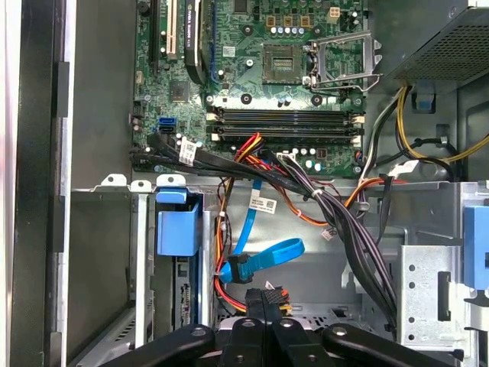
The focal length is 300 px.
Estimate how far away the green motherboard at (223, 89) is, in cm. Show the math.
Actual size: about 23.5 cm
Endpoints: (134, 89), (357, 89)
Size in pixels = 357 - 134 = 223 px
Distance from the camera = focal length * actual size / size in pixels = 300 * 23.5 / 223 = 31.6 cm
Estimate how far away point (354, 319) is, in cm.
31.5
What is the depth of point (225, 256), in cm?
31.1
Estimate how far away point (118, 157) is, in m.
0.281
